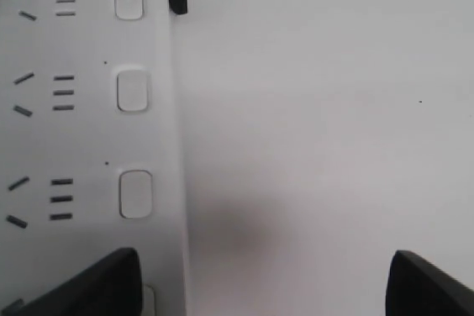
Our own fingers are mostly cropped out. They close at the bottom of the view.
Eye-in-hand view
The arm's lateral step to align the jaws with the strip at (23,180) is 8.4 cm left.
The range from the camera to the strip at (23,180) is 14.8 cm.
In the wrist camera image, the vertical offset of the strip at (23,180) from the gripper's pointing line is 2.3 cm up.
